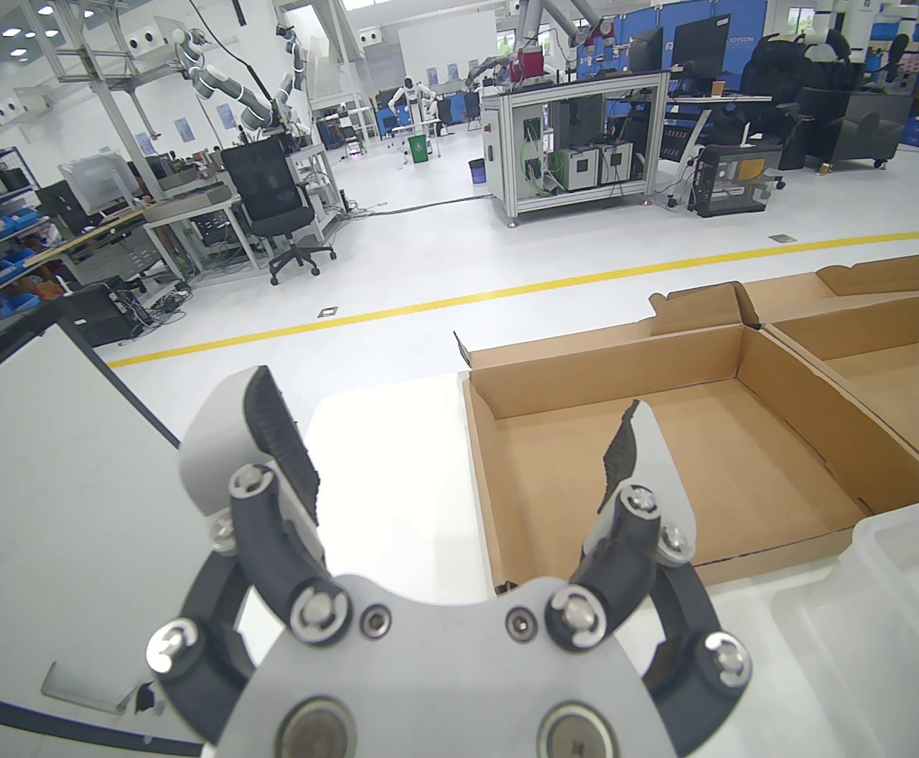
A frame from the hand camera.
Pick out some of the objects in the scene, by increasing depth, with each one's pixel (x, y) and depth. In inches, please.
open cardboard box: [777, 463]; 11.7 in
black computer monitor: [699, 47]; 84.3 in
black office chair: [777, 69]; 85.6 in
black computer monitor: [645, 48]; 97.5 in
black office chair: [275, 205]; 108.3 in
whiteboard: [458, 39]; 189.5 in
green trash bin: [418, 143]; 215.5 in
black office chair: [444, 105]; 218.3 in

